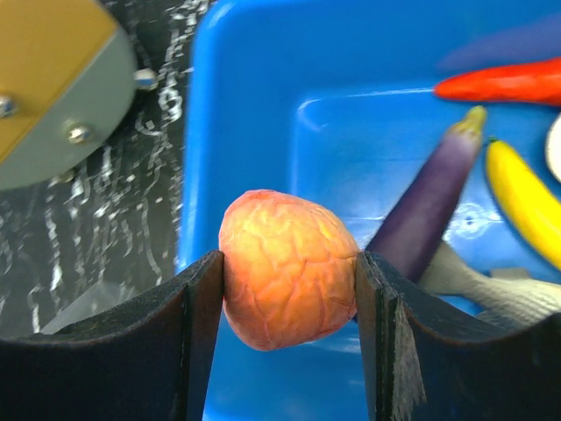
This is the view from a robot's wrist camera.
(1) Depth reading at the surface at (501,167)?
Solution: roughly 11.1 inches
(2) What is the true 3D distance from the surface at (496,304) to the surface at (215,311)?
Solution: roughly 9.2 inches
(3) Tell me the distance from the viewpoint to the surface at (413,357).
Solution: roughly 2.8 inches
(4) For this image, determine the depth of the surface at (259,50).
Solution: roughly 11.8 inches
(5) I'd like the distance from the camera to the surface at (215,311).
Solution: roughly 5.1 inches
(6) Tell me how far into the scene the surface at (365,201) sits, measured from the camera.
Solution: roughly 13.4 inches
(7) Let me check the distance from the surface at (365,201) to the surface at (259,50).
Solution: roughly 6.1 inches
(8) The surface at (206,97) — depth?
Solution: roughly 10.8 inches
